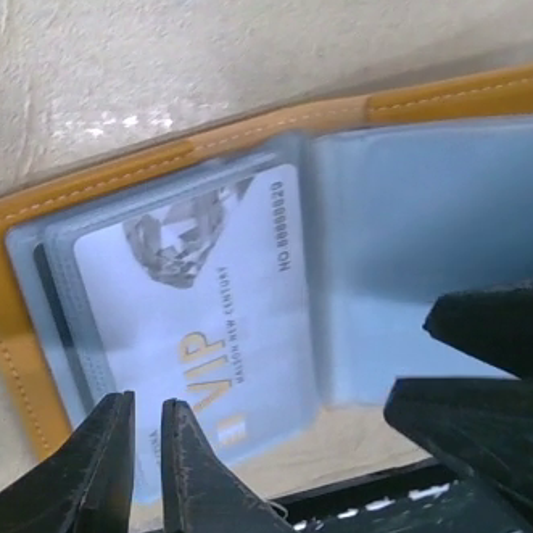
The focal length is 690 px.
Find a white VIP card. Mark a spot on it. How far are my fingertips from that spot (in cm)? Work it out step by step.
Where the fingertips would meet: pixel (147, 410), depth: about 14.8 cm
White VIP card: pixel (195, 269), depth: about 16.3 cm
Ahead = object depth - fingertip depth = 16.3 - 14.8 = 1.5 cm
Right of the fingertips: about 1.0 cm
Down from the fingertips: about -3.0 cm
Distance = sqrt(ahead^2 + right^2 + down^2) = sqrt(1.5^2 + 1.0^2 + (-3.0)^2) = 3.5 cm
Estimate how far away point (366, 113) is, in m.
0.161
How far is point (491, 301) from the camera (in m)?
0.162
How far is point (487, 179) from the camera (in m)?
0.160
